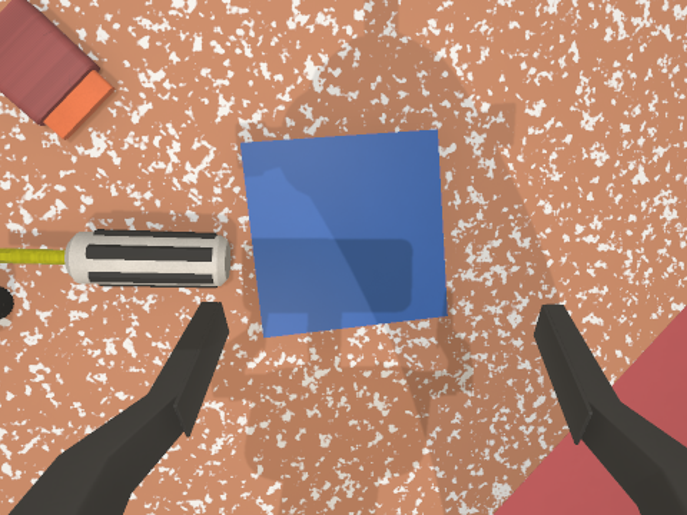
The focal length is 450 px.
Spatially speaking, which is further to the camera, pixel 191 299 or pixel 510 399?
pixel 510 399

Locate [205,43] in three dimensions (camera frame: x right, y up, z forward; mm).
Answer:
(-63, 98, 209)

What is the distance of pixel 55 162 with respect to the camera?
0.211 m

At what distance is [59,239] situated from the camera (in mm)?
216

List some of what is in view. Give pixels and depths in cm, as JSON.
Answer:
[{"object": "plug", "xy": [39, 69], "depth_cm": 19.6}, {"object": "screwdriver", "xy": [133, 258], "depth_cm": 19.7}, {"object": "tile", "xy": [347, 231], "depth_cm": 21.9}]

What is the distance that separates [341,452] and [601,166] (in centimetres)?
20.8

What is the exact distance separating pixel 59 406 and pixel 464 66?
26.0 centimetres

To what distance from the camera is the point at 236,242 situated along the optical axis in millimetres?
224

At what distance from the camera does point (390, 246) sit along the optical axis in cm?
22.2

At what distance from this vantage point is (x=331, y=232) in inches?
8.60

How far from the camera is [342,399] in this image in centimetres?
24.1

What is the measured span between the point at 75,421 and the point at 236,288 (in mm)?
103

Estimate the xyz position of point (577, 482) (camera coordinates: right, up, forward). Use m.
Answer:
(0.672, -0.646, 1.267)

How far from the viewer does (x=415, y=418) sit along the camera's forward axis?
9.69 inches

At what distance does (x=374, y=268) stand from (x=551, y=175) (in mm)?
106

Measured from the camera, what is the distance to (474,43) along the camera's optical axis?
220 mm
